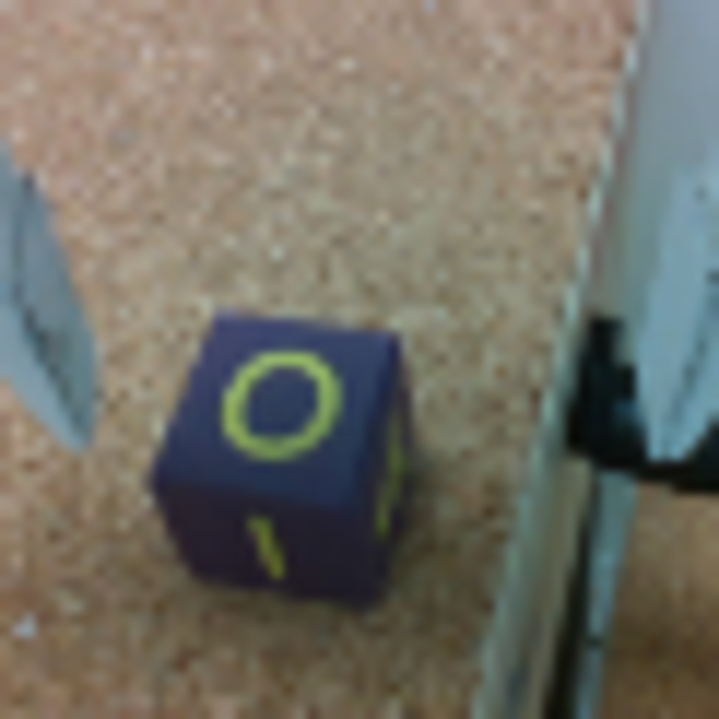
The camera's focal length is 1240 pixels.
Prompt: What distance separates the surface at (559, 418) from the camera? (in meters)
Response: Approximately 0.273 m.

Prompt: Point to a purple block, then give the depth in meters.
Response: (276, 465), 0.195 m

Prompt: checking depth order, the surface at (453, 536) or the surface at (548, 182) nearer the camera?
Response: The surface at (453, 536).

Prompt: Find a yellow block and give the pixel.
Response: I can't spot any yellow block.

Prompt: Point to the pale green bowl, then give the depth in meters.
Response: I can't find the pale green bowl in this picture.

